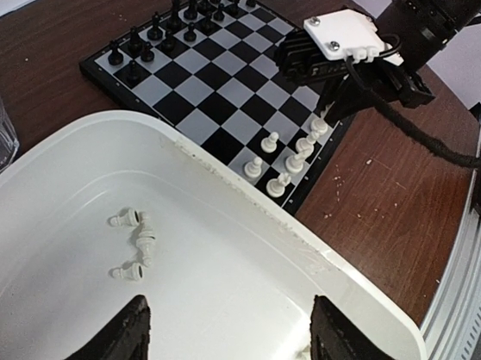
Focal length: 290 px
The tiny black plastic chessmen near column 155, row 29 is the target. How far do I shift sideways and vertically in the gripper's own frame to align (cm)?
It's 9.2 centimetres to the left and 10.0 centimetres up.
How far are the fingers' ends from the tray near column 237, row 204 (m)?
0.110 metres away.
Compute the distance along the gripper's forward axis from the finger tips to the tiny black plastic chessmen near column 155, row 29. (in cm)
29.0 centimetres ahead.
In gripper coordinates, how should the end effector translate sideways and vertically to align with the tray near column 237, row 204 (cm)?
The in-plane displacement from the gripper axis to the tray near column 237, row 204 amounts to 0.4 centimetres to the right and 2.3 centimetres down.
